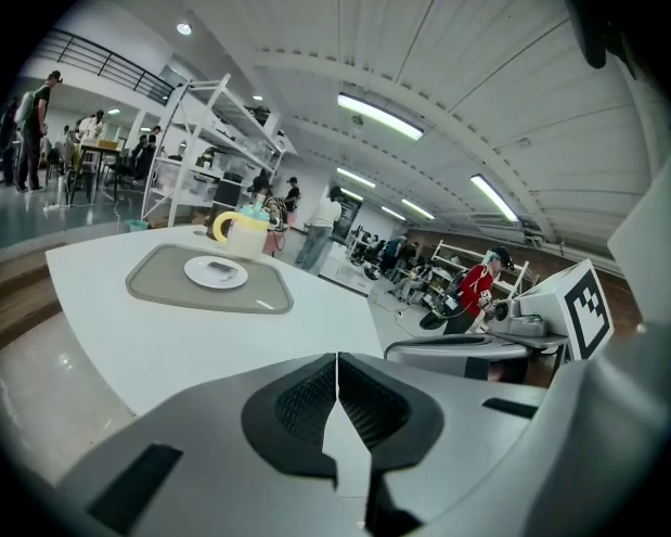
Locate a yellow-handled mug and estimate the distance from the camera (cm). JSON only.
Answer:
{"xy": [243, 232], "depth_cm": 44.8}

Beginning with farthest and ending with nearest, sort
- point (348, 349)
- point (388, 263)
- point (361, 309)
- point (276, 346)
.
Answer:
1. point (388, 263)
2. point (361, 309)
3. point (348, 349)
4. point (276, 346)

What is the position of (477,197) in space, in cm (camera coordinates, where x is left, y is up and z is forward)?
(-293.2, 147.7, 261.6)

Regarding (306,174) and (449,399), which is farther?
(306,174)

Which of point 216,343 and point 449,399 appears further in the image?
point 216,343

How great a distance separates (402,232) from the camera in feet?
15.662

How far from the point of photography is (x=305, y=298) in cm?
43.6

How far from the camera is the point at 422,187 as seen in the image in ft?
11.842

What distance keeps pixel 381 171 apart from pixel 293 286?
4546 mm

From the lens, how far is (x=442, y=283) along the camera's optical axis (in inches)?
145.14

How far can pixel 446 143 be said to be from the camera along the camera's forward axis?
184.1 cm

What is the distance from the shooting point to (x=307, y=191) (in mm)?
4866

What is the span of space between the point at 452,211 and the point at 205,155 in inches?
210.75

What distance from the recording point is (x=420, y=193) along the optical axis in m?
4.002

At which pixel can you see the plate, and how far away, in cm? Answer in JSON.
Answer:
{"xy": [203, 279], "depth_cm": 30.1}

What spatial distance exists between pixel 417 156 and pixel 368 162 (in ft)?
4.937

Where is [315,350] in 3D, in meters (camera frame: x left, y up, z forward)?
(0.036, -0.151, 0.280)

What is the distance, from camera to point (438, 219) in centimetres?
447.1

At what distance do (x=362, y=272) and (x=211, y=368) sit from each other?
265.2 centimetres
